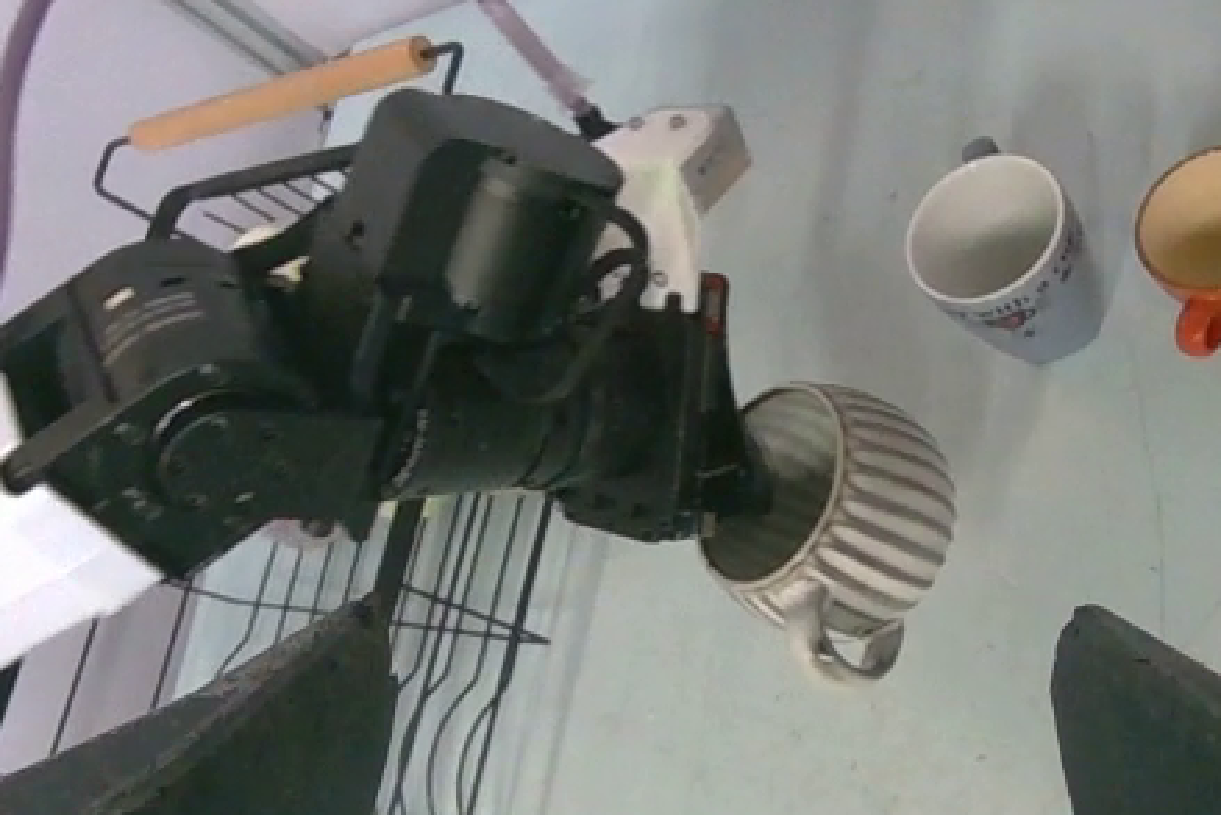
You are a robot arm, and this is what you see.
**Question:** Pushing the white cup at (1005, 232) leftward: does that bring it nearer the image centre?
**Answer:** Yes

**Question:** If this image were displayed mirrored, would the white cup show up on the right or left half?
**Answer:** Left

